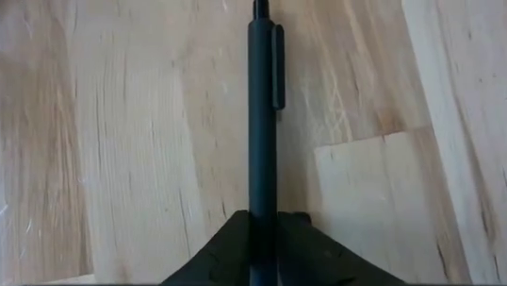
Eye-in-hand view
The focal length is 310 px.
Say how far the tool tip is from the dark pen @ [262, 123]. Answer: 3.7 centimetres
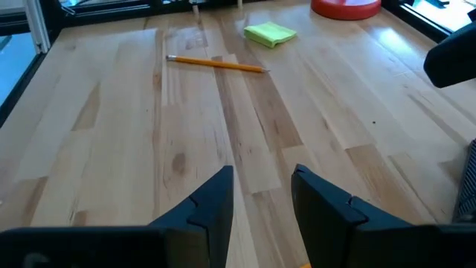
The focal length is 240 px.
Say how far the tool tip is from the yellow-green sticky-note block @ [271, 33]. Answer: 41.3 centimetres
